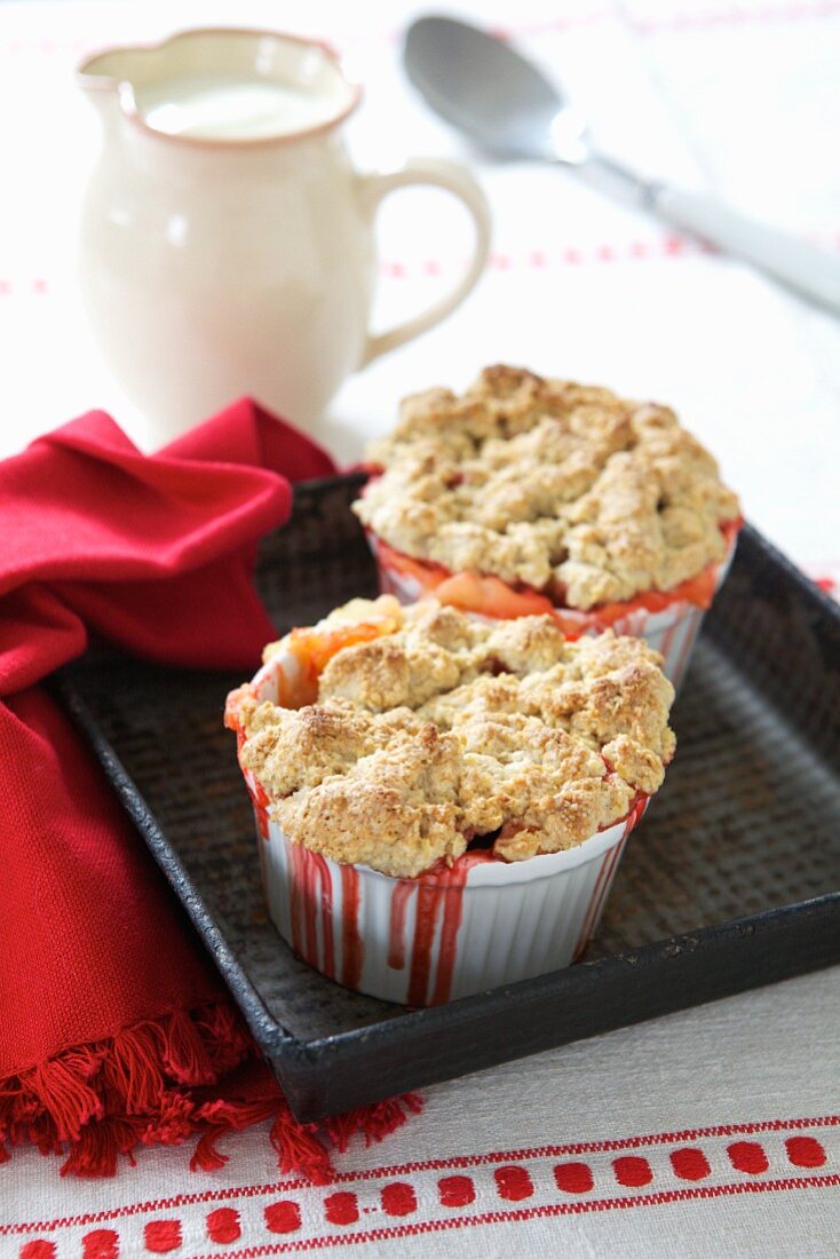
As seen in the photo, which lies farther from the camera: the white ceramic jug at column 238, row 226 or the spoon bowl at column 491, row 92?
The spoon bowl.
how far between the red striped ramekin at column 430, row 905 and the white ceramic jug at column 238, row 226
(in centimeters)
19.1 centimeters.
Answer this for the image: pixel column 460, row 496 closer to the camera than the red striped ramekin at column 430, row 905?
No.
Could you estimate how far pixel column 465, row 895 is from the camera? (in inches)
16.7 inches.
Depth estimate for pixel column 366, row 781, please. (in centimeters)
42.1 centimeters.
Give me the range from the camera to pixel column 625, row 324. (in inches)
26.1 inches.
